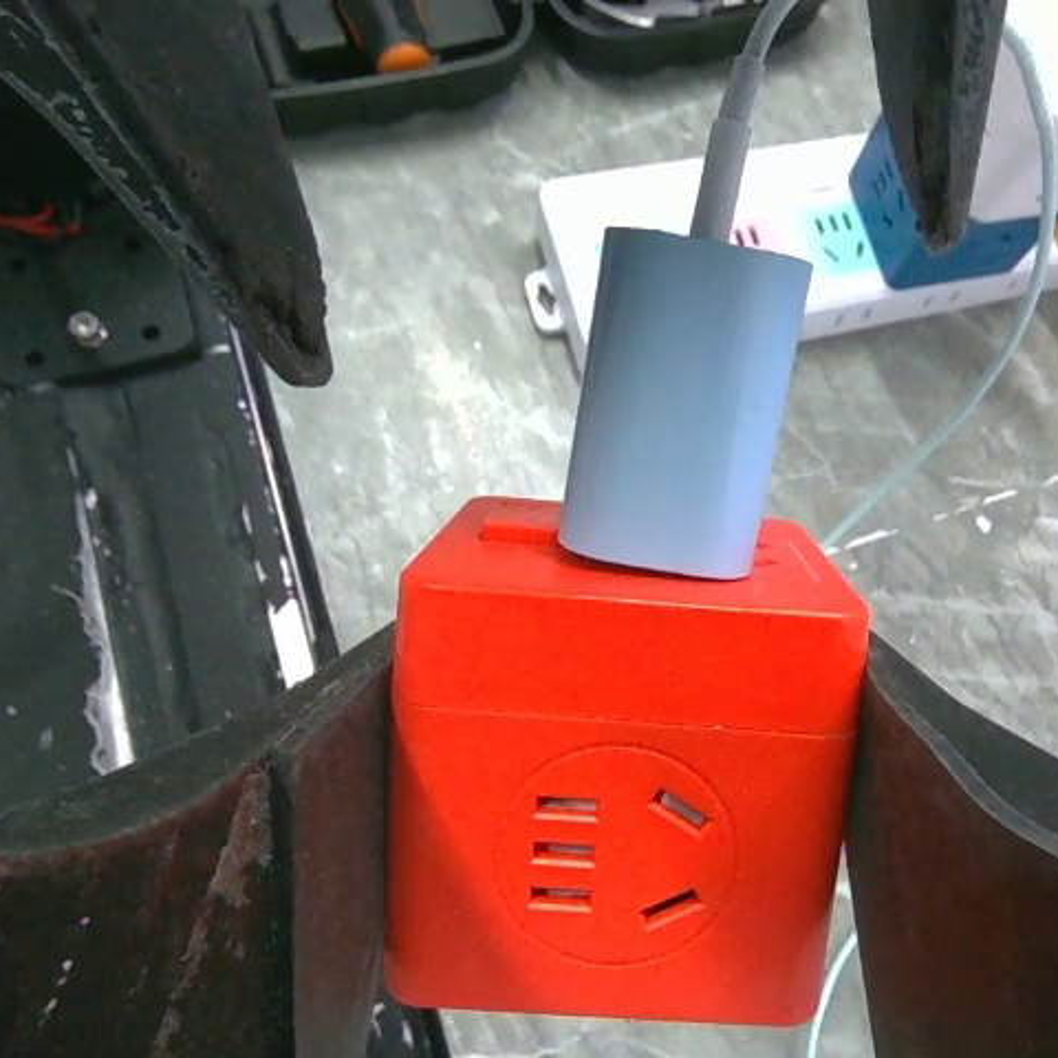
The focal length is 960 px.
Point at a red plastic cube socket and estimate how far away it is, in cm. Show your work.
Location: (624, 704)
Edge pixels: (393, 747), (846, 780)
Span in pixels = sqrt((846 - 393)^2 + (780 - 747)^2) = 454 px
Actual span: about 5.7 cm
Distance = focal length * actual span / span in pixels = 960 * 5.7 / 454 = 12.1 cm
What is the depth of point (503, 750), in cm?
11.8
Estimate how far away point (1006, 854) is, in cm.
7.0
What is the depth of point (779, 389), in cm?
12.2
